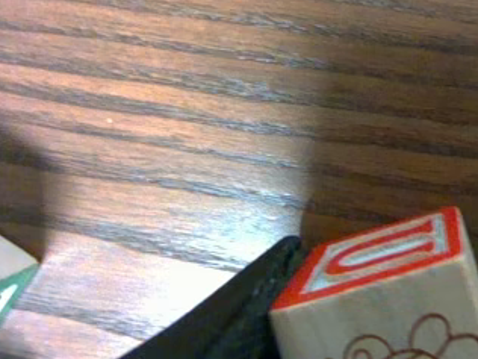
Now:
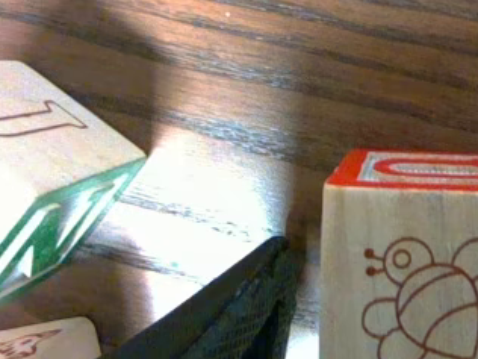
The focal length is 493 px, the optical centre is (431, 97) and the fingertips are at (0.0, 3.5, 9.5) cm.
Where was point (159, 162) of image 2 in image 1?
[52, 267]
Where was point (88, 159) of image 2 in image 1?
out of view
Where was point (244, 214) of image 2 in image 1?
[139, 314]
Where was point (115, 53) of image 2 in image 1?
[4, 165]
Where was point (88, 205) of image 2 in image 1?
out of view
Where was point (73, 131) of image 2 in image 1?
out of view
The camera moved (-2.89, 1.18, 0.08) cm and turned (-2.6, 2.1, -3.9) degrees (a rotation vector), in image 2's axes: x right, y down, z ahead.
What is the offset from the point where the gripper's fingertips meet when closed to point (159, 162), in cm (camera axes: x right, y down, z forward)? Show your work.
In image 1: (52, 267)
Lens distortion: small
Corrected for the turn = (52, 267) rotated by (2.6, -2.1, 3.9) degrees = (18, 220)
Disparity in x = 18 - 159 = -141 px
Pixels from centre = 18 - 431 = -413 px
Depth = (focal length × move right - pixels from centre × move ahead) / disparity = (493 × (-2.89) - (-413) × 0.08) / (-141) = (-1424.77 - (-33.04)) / (-141) = -1391.73 / (-141) = 9.9 cm
Right of the camera = (x - centre x) × depth / focal length = (159 - 431) × 9.9 / 493 = -5.5 cm
Down from the camera = (y - centre y) × depth / focal length = (162 - 97) × 9.9 / 493 = 1.3 cm
From the fingertips = (right, down, depth) - fingertips = (-5.5, 1.3, 9.9) - (0.0, 3.5, 9.5) = (-5.5, -2.2, 0.4) cm
Between the fingers? no
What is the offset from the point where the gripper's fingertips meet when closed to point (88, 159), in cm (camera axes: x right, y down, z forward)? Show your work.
In image 1: out of view, so can't triangulate
Depth by eye ≈ 8.2 cm
Right of the camera = (x - centre x) × depth / focal length = (88 - 431) × 8.2 / 493 = -5.7 cm
Down from the camera = (y - centre y) × depth / focal length = (159 - 97) × 8.2 / 493 = 1.0 cm
From the fingertips = (right, down, depth) - fingertips = (-5.7, 1.0, 8.2) - (0.0, 3.5, 9.5) = (-5.7, -2.5, -1.3) cm
Between the fingers? no
